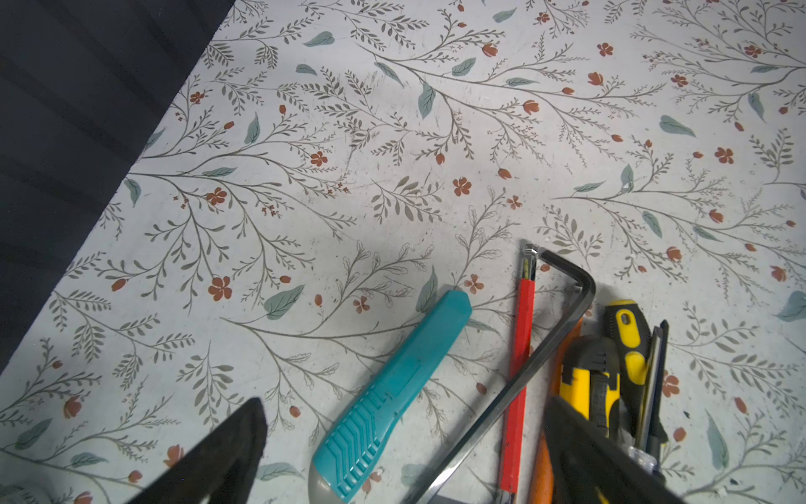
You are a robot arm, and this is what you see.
<question>Which side of the gripper jaws is the yellow-black knife at (589, 383) on in the image, right or left?
Options: right | left</question>
<answer>right</answer>
<question>Quick check: is the black hex key at (567, 314) more than 30 cm away from the fingertips on the gripper, as the crow flies?
Options: No | Yes</question>
<answer>No</answer>
<question>In the direction the gripper is pointing, would moving 10 cm take the fingertips beyond the yellow-black knife at (589, 383)?
Options: No | Yes</question>
<answer>Yes</answer>
